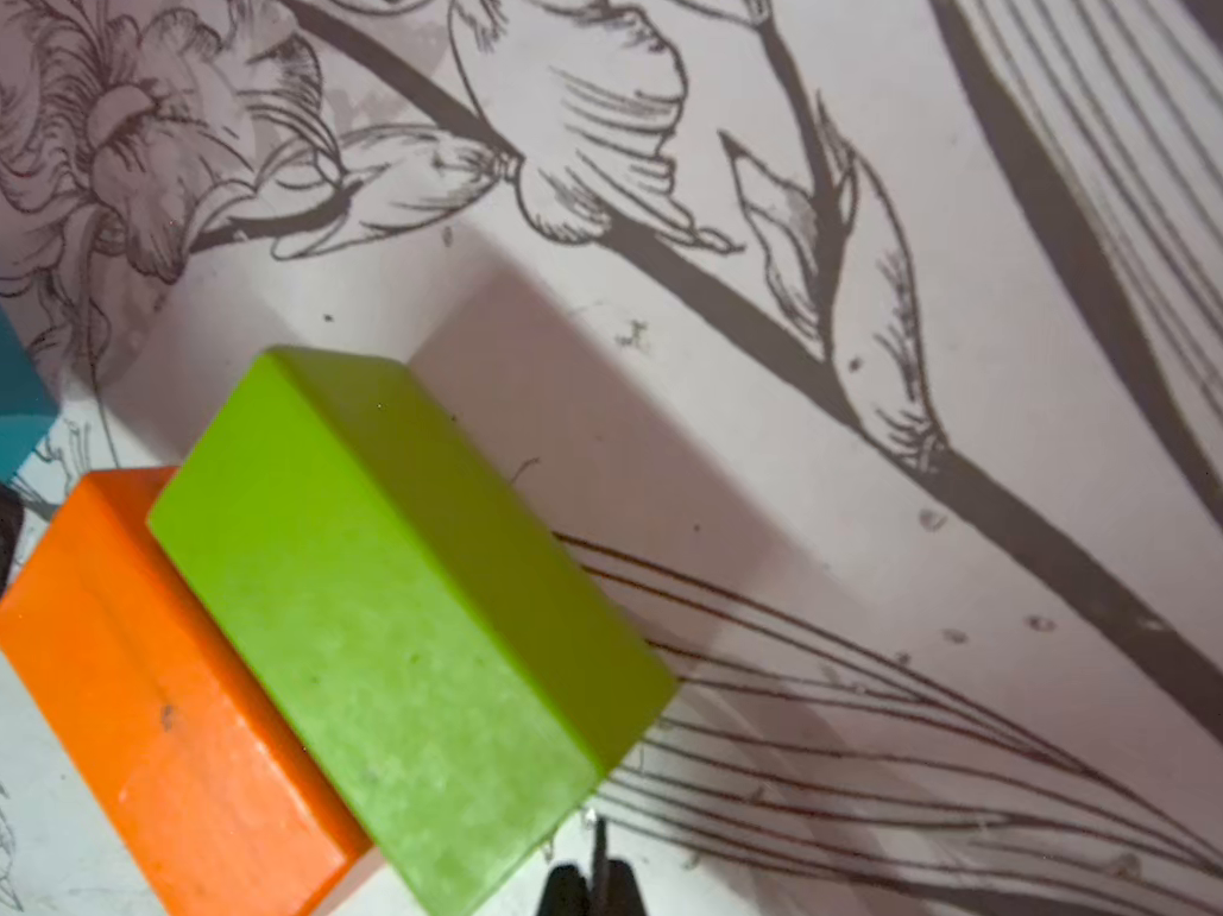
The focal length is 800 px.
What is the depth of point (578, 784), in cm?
8.3
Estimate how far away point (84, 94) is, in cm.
14.5
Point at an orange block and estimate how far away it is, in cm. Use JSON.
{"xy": [238, 828], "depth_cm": 9.8}
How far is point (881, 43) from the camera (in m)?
0.099
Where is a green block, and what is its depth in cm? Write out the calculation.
Position in the image: (443, 655)
Edge pixels: (222, 409), (567, 814)
Apparent span = sqrt((567 - 222)^2 + (814 - 409)^2) = 532 px
True span: about 6.0 cm
Depth = focal length * true span / apparent span = 800 * 6.0 / 532 = 9.0 cm
